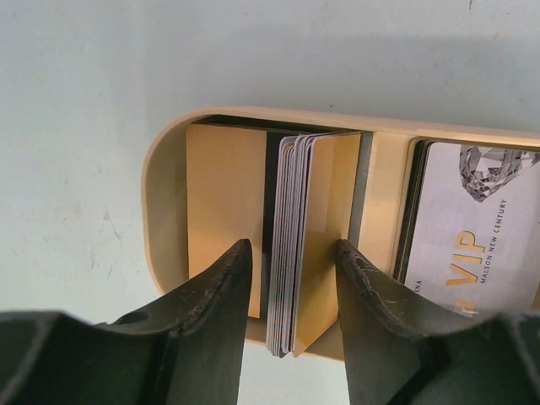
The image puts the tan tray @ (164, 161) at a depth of 15.9 cm.
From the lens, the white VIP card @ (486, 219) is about 14.4 cm away.
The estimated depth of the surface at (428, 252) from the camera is 15.6 cm.
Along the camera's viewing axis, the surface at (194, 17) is 17.4 cm out.
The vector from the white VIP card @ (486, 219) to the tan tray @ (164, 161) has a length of 13.8 cm.
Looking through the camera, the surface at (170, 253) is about 17.4 cm away.
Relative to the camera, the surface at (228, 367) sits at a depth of 9.5 cm.
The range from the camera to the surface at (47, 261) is 25.2 cm.
